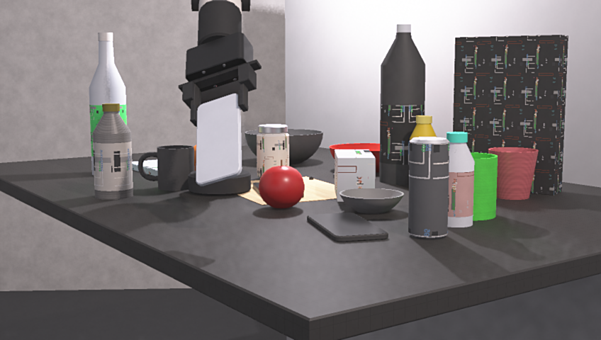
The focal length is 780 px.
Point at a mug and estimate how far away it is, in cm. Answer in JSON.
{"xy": [171, 166], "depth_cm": 144.7}
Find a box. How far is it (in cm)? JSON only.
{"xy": [514, 98], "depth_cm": 141.1}
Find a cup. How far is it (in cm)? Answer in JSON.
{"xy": [514, 171], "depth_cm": 133.4}
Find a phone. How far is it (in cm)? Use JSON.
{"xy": [218, 140], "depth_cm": 108.9}
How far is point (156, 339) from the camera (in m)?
3.086
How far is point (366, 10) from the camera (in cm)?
200.6
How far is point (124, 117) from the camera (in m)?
1.661
